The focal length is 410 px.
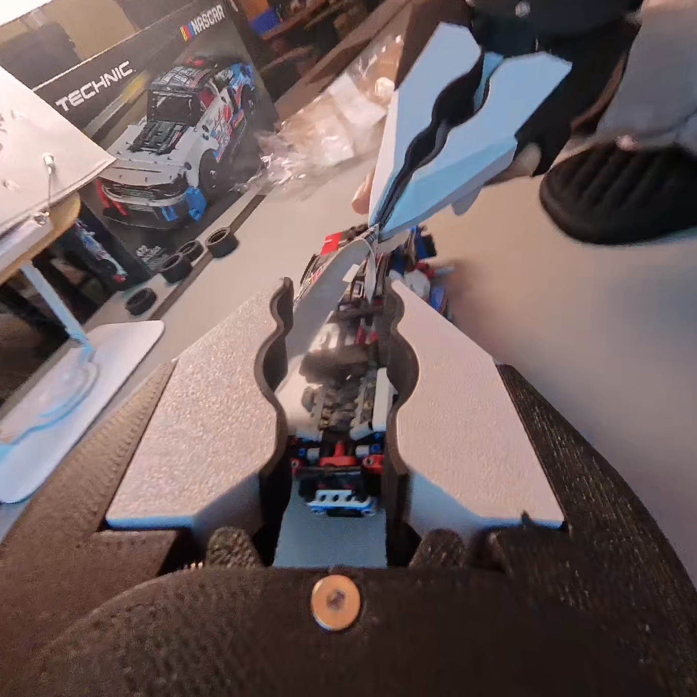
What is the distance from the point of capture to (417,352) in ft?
0.33

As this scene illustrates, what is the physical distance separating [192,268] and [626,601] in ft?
1.97

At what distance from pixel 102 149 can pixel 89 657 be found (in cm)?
57.6

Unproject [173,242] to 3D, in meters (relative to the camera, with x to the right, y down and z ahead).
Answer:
(-0.276, -0.170, 0.626)

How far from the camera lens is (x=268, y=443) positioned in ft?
0.25

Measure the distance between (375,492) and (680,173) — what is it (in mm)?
306

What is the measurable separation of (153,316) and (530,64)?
19.40 inches

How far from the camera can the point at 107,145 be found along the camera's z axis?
0.53 meters

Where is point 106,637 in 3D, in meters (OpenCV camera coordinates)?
(-0.028, 0.033, 0.049)

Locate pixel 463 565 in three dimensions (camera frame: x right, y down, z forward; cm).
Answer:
(1.6, 3.0, 6.1)

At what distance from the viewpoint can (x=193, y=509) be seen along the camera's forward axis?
0.07 meters

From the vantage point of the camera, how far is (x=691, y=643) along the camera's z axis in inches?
2.13

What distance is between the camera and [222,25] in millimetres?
612

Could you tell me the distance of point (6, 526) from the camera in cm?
35.7

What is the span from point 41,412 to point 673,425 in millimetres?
548

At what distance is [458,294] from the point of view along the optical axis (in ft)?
1.09

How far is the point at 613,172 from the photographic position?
0.32m

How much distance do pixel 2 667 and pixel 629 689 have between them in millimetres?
70
